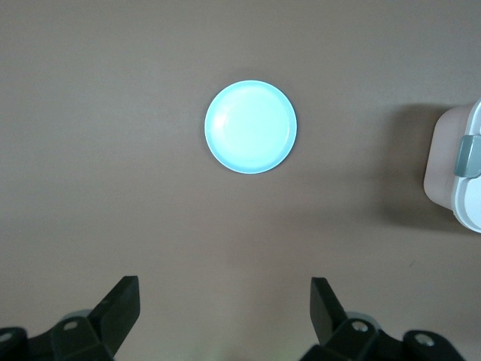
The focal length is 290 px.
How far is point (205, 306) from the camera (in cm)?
66.8
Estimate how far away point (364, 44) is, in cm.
57.1
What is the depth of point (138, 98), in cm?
60.4
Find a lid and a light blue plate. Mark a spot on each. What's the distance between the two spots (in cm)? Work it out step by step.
Lid: pixel (467, 189), depth ≈ 45.3 cm
Light blue plate: pixel (251, 124), depth ≈ 59.7 cm
Offset across the image ≈ 35.9 cm
Depth offset = 59.7 − 45.3 = 14.4 cm
Total distance = √(offset across the image² + depth offset²) = √(35.9² + 14.4²) = 38.7 cm
